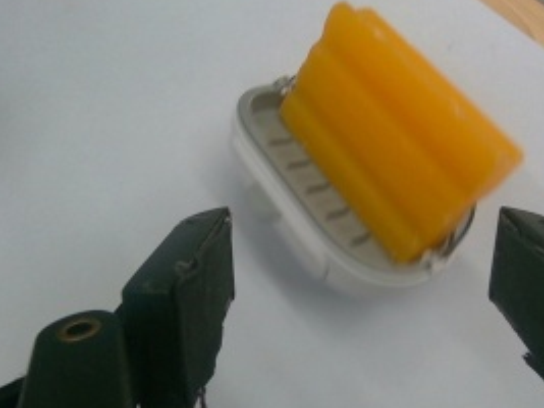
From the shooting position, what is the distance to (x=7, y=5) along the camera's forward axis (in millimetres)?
353

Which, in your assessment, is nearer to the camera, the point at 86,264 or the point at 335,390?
the point at 335,390

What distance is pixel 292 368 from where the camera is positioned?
21.6cm

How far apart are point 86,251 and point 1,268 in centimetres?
4.5

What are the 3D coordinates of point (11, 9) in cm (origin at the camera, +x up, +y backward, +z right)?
(14.2, -35.0, -18.9)

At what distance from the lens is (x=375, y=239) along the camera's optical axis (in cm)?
20.5

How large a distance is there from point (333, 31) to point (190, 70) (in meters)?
0.131

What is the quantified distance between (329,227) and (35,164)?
0.619ft

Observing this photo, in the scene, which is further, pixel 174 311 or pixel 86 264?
pixel 86 264

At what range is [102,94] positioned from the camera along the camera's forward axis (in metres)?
0.307

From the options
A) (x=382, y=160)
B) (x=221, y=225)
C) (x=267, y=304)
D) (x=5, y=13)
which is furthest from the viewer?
(x=5, y=13)

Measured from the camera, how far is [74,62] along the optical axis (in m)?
0.322

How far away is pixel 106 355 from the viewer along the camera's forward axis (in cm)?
6.4

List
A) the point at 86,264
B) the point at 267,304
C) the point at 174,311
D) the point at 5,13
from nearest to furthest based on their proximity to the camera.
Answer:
1. the point at 174,311
2. the point at 267,304
3. the point at 86,264
4. the point at 5,13

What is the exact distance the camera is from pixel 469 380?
8.04 inches

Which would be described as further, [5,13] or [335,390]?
[5,13]

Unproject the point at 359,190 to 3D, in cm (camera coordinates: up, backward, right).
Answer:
(0.6, -20.9, 4.2)

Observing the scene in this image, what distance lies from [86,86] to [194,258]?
0.886 feet

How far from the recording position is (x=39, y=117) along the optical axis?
30.2 cm

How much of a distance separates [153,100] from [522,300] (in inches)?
10.51

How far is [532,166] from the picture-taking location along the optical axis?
0.832ft

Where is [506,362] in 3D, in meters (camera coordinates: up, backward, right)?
(-0.079, -0.206, 0.116)

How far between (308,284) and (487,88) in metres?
0.180
